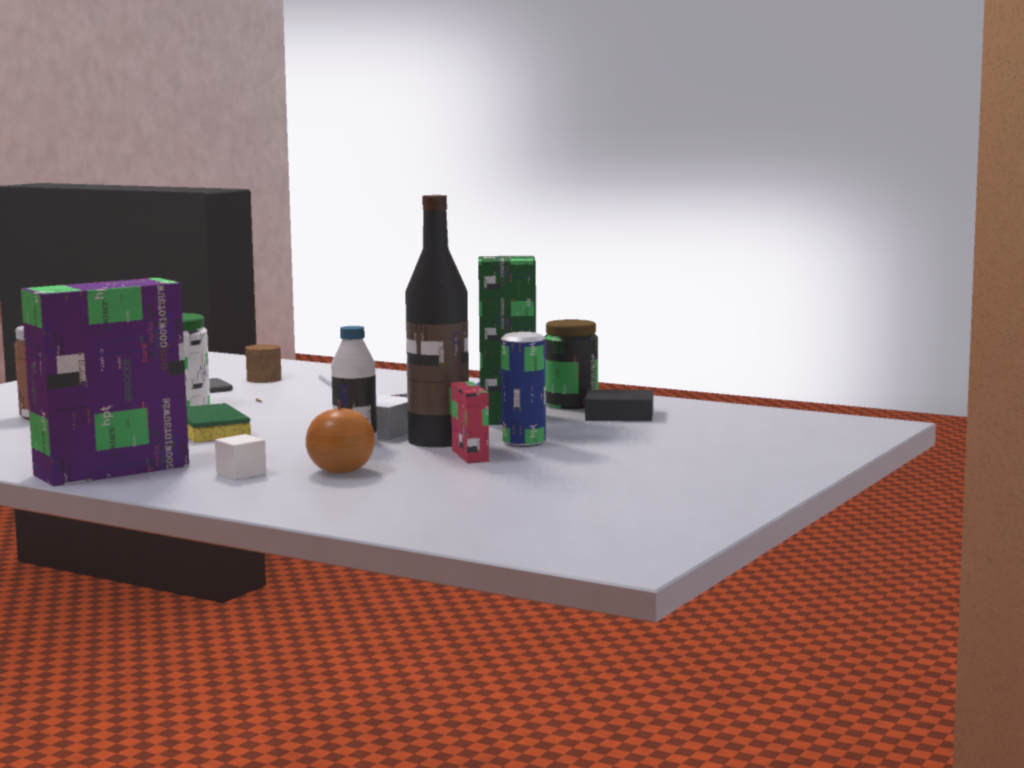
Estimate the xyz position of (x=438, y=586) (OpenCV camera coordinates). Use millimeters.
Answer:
(-192, 528, 4199)

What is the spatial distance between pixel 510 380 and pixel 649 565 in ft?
1.697

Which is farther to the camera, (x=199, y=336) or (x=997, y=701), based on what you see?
(x=997, y=701)

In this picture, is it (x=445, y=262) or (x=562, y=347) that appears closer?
(x=445, y=262)

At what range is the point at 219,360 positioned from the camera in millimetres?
2597

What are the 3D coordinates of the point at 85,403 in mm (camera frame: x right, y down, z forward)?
(-471, 22, 1779)

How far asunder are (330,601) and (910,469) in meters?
2.264

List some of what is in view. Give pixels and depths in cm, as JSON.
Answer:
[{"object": "bottle", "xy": [434, 332], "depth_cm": 192.1}, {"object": "can", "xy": [523, 389], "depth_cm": 192.6}]

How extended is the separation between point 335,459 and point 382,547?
0.276 m

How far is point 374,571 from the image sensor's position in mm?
1542

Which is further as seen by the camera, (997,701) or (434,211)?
(997,701)

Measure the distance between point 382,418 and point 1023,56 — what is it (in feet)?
3.836

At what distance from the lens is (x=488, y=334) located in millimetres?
2053

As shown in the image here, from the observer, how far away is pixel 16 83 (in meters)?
5.487

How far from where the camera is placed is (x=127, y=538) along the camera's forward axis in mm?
4217

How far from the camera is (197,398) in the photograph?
2160 mm

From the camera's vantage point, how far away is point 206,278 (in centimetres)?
393.0

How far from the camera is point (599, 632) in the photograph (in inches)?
150.84
